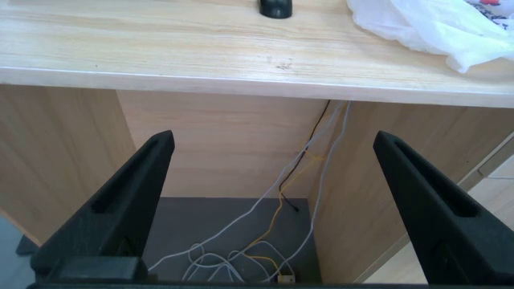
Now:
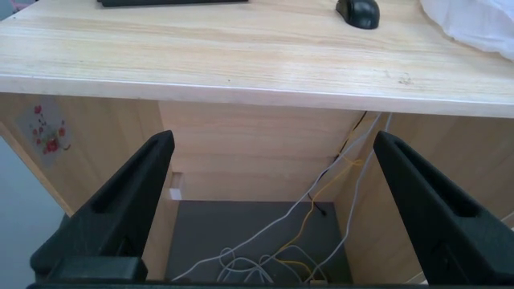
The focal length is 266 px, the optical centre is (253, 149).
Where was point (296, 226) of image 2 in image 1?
[267, 222]
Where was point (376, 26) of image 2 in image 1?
[288, 16]
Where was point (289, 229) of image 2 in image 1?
[260, 225]
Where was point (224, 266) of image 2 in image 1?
[192, 261]
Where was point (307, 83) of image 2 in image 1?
[181, 66]
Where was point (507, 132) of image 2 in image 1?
[435, 123]
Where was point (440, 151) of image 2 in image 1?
hidden
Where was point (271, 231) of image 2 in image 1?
[241, 227]
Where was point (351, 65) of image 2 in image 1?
[238, 51]
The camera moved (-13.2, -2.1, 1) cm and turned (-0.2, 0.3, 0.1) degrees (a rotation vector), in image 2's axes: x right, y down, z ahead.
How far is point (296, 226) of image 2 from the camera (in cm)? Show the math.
Same point in image 1: (267, 222)
Lens distortion: small
Corrected for the turn = (267, 222) rotated by (0.2, -0.3, -0.1) degrees = (266, 221)
Parallax in x = 266 − 296 = -30 px
Pixels from centre = 266 − 253 = 13 px
Depth = (focal length × move right − pixels from centre × move ahead) ÷ parallax = (266 × (-13.2) − 13 × 1) ÷ (-30) = (-3511.2 − 13) ÷ (-30) = -3524.2 ÷ (-30) = 117.5 cm
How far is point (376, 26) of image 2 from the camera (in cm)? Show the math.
Same point in image 1: (288, 16)
Lens distortion: small
Corrected for the turn = (288, 16) rotated by (0.2, -0.3, -0.1) degrees = (286, 15)
Parallax in x = 286 − 376 = -90 px
Pixels from centre = 286 − 253 = 33 px
Depth = (focal length × move right − pixels from centre × move ahead) ÷ parallax = (266 × (-13.2) − 33 × 1) ÷ (-90) = (-3511.2 − 33) ÷ (-90) = -3544.2 ÷ (-90) = 39.4 cm
